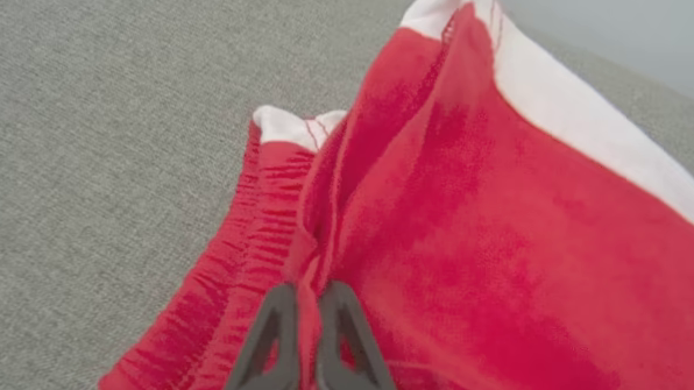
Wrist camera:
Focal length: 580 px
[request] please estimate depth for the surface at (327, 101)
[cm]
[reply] Around 20.0 cm
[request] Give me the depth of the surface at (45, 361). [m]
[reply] Around 0.136 m
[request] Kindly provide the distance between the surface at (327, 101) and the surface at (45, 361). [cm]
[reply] Around 11.9 cm
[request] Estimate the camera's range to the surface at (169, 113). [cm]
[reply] Around 18.7 cm
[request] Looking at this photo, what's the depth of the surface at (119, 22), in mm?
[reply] Around 209 mm
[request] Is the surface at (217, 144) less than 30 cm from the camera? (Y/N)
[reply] Y
